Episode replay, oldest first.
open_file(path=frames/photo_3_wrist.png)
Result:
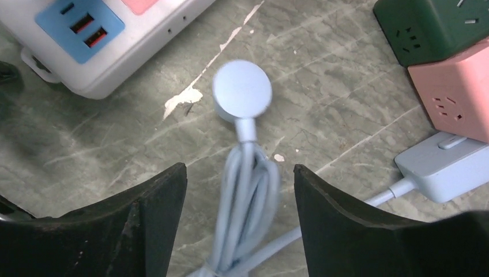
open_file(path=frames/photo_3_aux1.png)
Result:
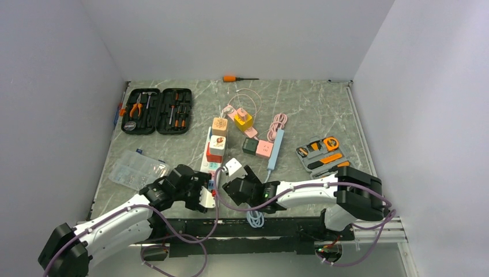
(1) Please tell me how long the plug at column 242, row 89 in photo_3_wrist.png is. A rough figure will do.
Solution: 5 centimetres
